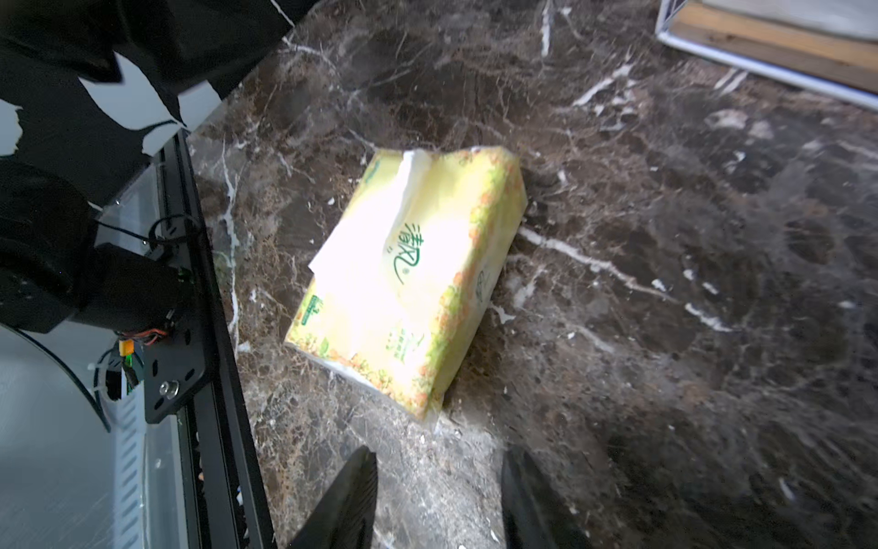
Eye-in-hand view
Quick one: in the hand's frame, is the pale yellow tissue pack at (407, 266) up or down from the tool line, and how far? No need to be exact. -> 3 centimeters up
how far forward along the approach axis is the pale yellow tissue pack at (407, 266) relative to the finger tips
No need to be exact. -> Roughly 6 centimeters
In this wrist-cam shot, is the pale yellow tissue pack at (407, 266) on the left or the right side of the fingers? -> Left
